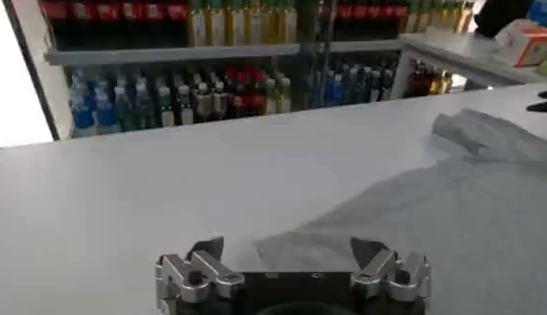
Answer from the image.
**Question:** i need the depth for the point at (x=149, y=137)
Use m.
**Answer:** 0.446 m

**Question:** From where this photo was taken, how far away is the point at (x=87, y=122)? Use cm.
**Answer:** 113.1 cm

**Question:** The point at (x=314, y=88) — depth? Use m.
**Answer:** 1.325 m

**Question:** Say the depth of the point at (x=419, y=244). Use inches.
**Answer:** 11.9 in

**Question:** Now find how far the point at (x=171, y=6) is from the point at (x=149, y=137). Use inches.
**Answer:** 31.6 in

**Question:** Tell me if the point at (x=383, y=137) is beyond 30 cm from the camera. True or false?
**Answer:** True

